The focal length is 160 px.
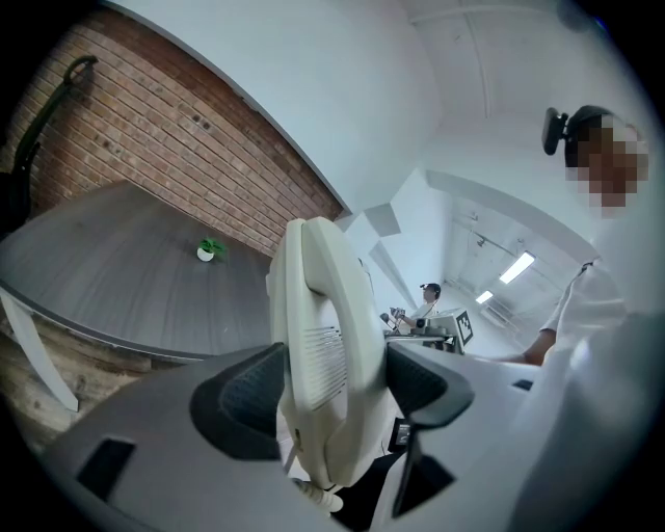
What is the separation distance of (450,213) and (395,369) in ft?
10.568

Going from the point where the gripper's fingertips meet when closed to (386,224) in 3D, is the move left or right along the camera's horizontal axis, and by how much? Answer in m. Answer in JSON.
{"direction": "right", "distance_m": 0.432}

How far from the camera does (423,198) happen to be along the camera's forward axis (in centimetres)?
125.8

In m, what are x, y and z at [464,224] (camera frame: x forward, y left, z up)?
(2.356, -2.437, 0.779)

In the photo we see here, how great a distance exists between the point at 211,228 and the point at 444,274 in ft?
19.018

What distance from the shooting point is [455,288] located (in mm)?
4488

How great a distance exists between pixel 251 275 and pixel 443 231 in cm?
304.3

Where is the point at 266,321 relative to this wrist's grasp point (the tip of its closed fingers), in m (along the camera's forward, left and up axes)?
(0.408, 0.247, -0.142)

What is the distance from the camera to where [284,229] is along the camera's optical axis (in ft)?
3.526

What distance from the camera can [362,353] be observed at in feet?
0.239

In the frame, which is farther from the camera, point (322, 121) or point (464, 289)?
point (464, 289)

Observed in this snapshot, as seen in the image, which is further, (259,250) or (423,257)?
(423,257)

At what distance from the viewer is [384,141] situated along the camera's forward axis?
37.76 inches

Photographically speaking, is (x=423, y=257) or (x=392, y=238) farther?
(x=423, y=257)

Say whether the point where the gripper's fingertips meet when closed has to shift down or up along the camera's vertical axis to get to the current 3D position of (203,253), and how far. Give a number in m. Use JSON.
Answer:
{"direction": "up", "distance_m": 0.105}

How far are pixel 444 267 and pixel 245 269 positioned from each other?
4924 mm

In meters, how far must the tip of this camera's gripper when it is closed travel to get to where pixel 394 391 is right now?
0.050

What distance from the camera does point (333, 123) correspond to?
0.720 metres

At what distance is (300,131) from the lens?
2.200 feet

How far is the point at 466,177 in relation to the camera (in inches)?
33.82

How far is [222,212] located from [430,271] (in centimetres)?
371.9

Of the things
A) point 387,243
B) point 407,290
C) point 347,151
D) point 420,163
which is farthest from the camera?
point 407,290

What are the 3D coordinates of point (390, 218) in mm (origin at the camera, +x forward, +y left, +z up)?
(1178, -450, 384)

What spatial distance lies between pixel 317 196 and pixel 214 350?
1082 mm

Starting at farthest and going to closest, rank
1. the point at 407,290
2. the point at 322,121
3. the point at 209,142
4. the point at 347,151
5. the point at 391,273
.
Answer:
1. the point at 407,290
2. the point at 391,273
3. the point at 347,151
4. the point at 322,121
5. the point at 209,142

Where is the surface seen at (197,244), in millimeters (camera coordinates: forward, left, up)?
(548, 583, 96)

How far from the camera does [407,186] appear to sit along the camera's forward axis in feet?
3.444
